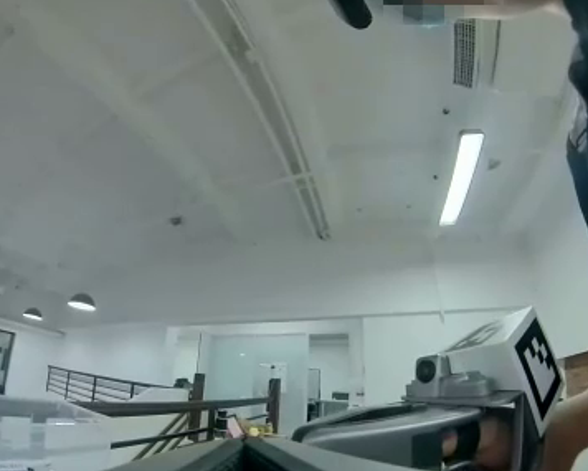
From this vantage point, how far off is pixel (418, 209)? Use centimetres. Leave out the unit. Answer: 355.0
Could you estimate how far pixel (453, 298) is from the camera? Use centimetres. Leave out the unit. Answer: 311.8
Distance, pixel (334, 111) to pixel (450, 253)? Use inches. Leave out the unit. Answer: 97.2
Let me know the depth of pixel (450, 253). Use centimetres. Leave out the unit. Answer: 345.5
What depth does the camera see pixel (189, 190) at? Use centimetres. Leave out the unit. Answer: 335.0
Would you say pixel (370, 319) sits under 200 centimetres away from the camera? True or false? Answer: false
